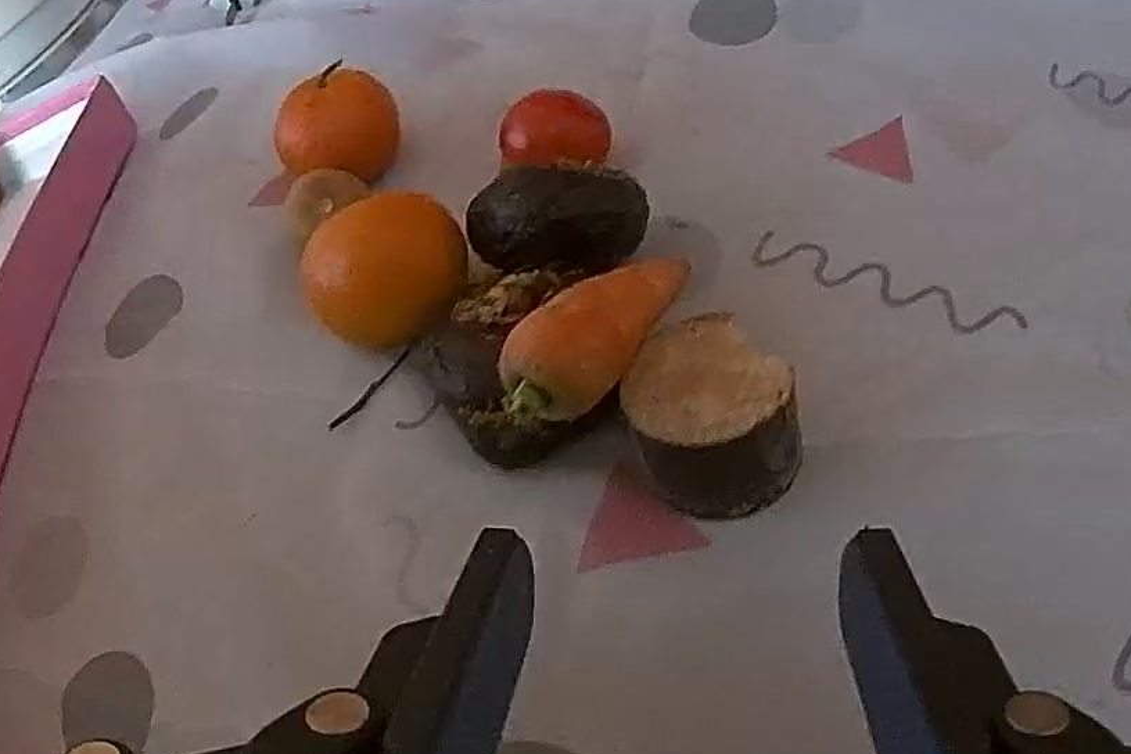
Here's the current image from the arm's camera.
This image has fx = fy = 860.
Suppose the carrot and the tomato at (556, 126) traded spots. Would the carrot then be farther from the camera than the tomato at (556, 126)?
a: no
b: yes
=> b
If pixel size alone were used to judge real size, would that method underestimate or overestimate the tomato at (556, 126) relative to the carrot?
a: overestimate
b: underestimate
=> b
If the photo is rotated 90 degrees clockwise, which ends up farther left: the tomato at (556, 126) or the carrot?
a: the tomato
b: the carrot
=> b
